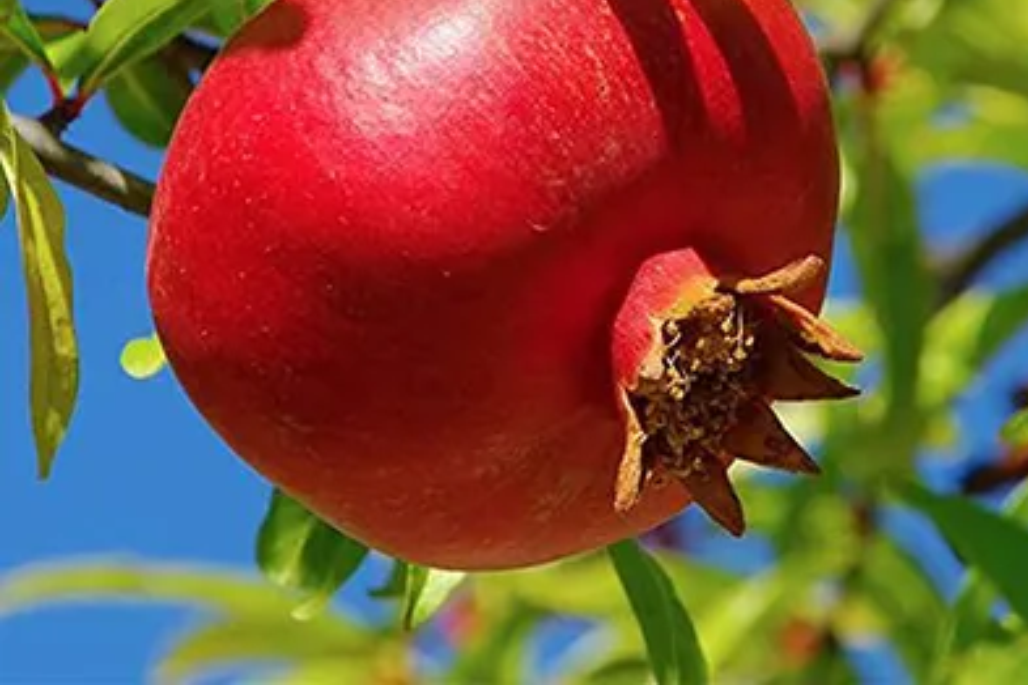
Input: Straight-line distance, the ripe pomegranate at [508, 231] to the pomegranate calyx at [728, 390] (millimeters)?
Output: 51mm
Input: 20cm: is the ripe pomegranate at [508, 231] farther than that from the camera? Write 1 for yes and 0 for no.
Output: 1
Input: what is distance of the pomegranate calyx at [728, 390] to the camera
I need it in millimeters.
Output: 490mm
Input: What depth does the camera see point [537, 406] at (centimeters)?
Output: 46.5cm
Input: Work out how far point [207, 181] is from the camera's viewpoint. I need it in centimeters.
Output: 46.4cm
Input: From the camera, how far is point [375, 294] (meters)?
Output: 0.452m
